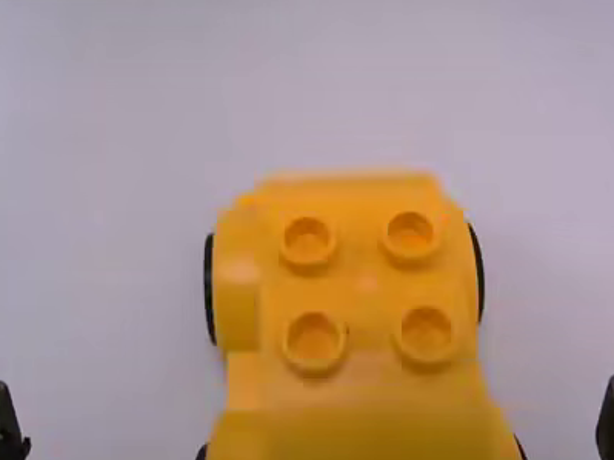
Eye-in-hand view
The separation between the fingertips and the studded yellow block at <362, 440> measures 11 mm.
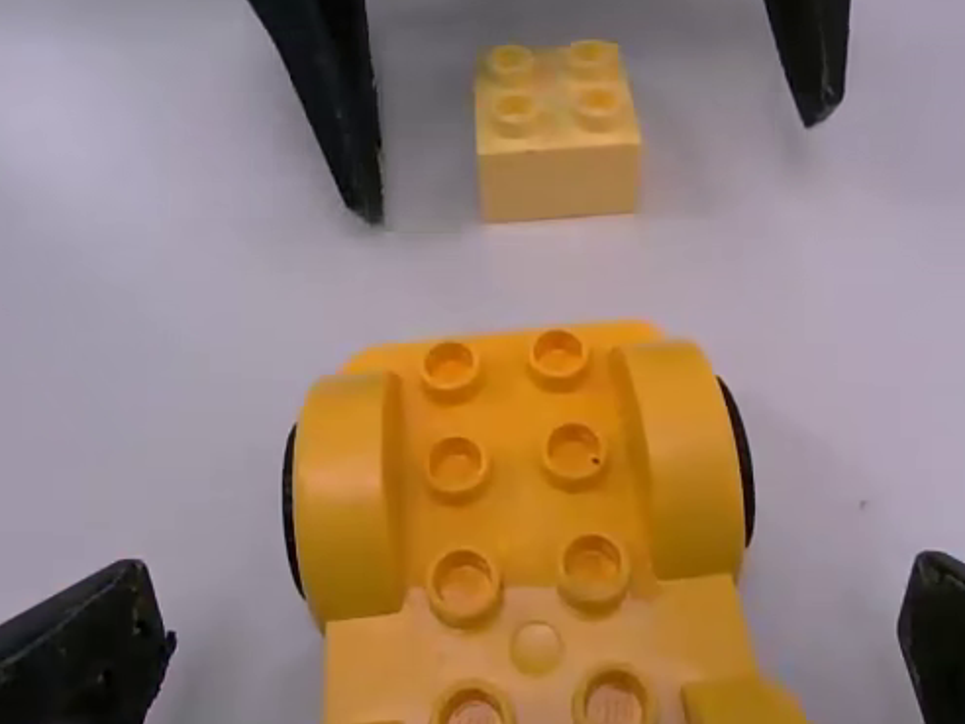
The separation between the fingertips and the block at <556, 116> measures 94 mm.
